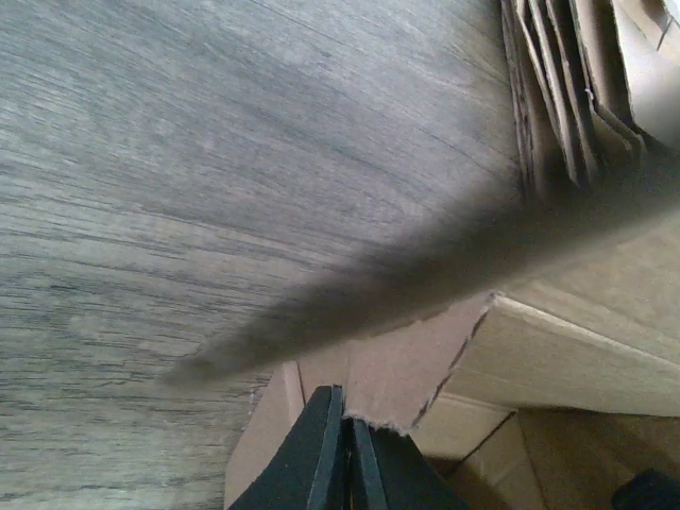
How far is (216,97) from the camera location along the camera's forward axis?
0.665ft

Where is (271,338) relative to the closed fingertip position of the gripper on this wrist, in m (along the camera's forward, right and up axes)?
(0.089, -0.033, -0.001)

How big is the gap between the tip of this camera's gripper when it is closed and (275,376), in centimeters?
8.5

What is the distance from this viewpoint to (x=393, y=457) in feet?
0.20

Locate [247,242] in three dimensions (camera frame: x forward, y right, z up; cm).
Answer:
(19.0, -4.4, 0.7)

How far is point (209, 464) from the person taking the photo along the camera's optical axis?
0.16 meters

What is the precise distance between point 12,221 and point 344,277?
13.8 cm

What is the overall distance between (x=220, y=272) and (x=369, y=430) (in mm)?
127

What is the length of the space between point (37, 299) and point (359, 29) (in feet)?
0.79

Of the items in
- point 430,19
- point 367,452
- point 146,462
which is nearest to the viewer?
point 367,452

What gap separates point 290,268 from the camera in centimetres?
19.8

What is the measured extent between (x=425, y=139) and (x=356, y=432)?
0.24 meters

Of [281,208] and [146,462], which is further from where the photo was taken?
[281,208]

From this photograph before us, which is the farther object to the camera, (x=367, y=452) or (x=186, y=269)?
(x=186, y=269)

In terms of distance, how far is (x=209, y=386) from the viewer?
166mm

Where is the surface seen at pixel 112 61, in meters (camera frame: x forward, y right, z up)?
(0.180, -0.102, 0.087)

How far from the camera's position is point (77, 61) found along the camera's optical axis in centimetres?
17.3

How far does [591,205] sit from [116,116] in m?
0.30

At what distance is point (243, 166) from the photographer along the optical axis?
200 mm

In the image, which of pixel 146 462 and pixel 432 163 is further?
pixel 432 163

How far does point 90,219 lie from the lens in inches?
6.28

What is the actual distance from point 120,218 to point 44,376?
0.207 feet

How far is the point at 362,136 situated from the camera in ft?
0.81

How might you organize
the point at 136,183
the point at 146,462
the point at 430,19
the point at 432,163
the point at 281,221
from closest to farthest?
the point at 146,462 < the point at 136,183 < the point at 281,221 < the point at 432,163 < the point at 430,19

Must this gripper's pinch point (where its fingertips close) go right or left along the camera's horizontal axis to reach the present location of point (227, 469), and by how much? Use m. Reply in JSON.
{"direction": "left", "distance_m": 0.046}

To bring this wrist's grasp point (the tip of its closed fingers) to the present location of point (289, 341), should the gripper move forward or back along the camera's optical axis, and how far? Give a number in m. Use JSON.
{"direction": "forward", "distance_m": 0.093}

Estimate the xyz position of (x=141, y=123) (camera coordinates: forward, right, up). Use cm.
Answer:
(18.0, -8.8, 5.9)
